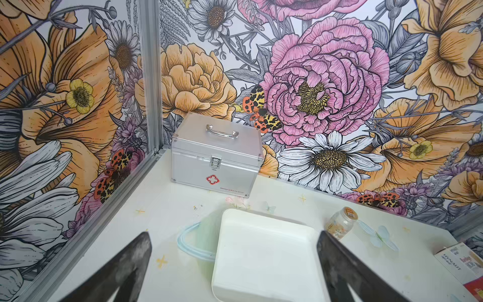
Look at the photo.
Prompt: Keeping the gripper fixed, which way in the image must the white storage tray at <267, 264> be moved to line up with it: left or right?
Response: Left

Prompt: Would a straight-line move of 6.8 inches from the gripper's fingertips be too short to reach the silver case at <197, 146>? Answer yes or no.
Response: Yes

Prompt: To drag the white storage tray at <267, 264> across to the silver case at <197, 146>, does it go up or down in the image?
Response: Up

